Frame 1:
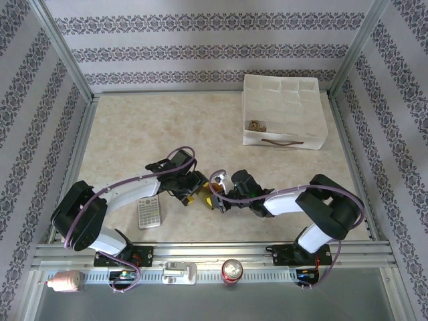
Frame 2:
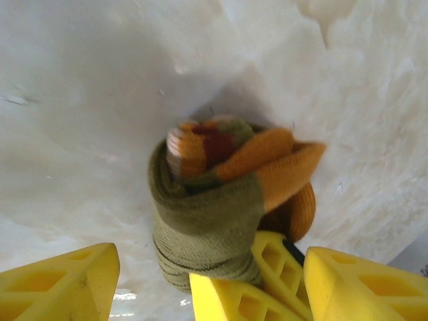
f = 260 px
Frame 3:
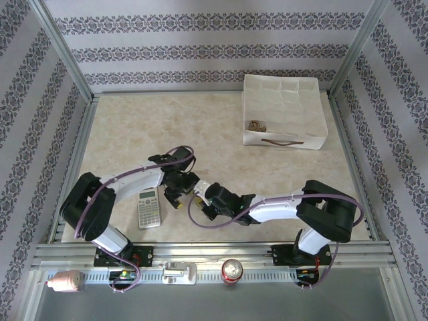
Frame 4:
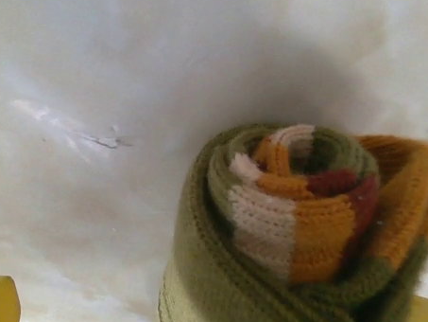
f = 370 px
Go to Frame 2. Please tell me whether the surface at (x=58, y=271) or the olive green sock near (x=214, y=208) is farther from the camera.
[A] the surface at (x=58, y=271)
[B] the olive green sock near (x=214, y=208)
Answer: B
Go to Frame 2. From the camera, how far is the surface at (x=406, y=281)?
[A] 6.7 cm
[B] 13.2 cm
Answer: A
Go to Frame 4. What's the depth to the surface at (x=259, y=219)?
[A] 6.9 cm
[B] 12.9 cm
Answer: A
